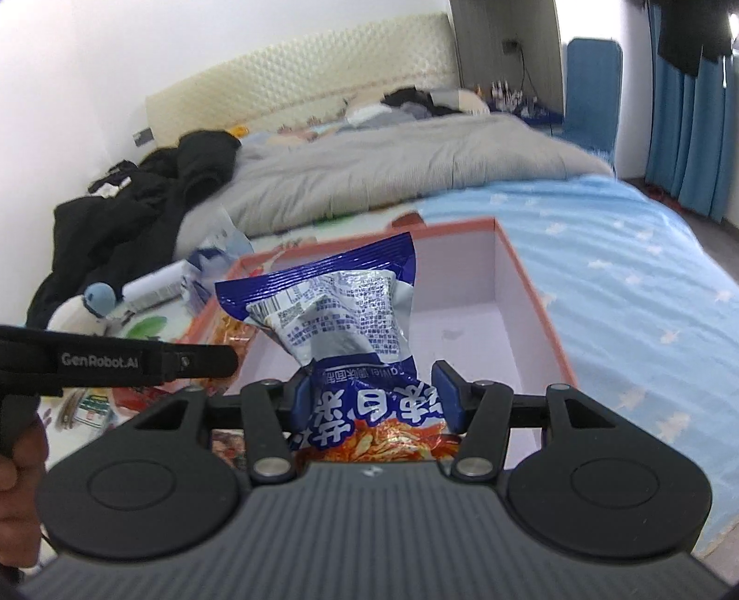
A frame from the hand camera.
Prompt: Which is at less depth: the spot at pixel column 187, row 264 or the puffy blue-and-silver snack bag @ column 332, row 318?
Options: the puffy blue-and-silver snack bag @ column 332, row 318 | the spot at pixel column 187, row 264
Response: the puffy blue-and-silver snack bag @ column 332, row 318

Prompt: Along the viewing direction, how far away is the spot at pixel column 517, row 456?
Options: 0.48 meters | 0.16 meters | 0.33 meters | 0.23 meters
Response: 0.23 meters

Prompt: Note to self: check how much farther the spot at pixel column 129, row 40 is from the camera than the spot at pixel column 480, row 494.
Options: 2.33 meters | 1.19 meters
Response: 1.19 meters

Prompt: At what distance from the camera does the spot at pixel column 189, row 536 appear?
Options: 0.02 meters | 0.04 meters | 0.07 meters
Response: 0.04 meters

